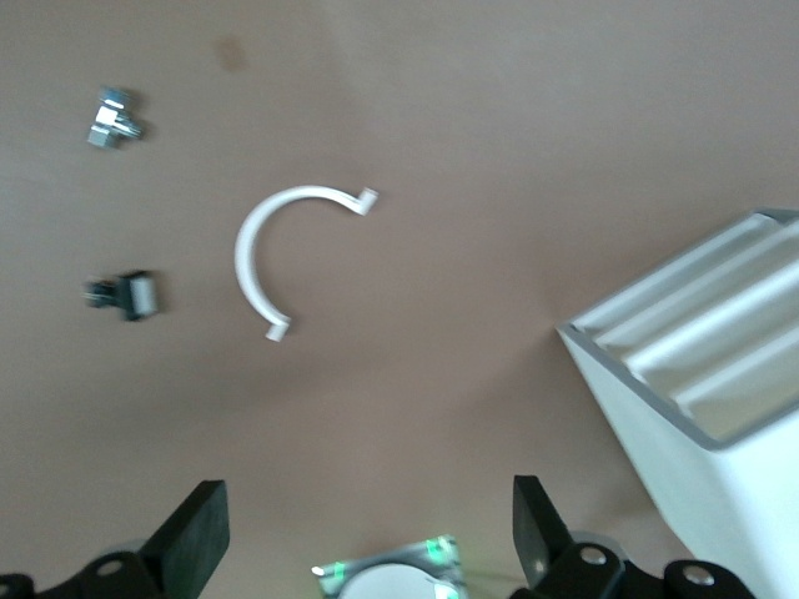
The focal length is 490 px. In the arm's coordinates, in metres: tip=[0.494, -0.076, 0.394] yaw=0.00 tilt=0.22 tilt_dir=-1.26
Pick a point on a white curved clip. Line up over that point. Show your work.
White curved clip: at (358, 205)
Going straight down, the gripper lands at: (369, 256)
Gap right in the picture ≈ -0.009 m
Gap up in the picture ≈ 0.059 m
Picture right, in the arm's axes = (cos(yaw), sin(yaw)) = (cos(0.00), sin(0.00)) = (1.000, 0.000)
Picture up, in the arm's axes = (-sin(yaw), cos(yaw)) = (0.000, 1.000)
Move = gap right * picture right + gap up * picture up = -0.009 * (1.000, 0.000) + 0.059 * (0.000, 1.000) = (-0.009, 0.059) m
Target = tip + move = (0.494, -0.076) + (-0.009, 0.059) = (0.485, -0.017) m
Distance to move = sqrt((-0.009)^2 + 0.059^2) = 0.060 m
Lined up to begin with (within 0.02 m)? 0.060 >= 0.02, so no
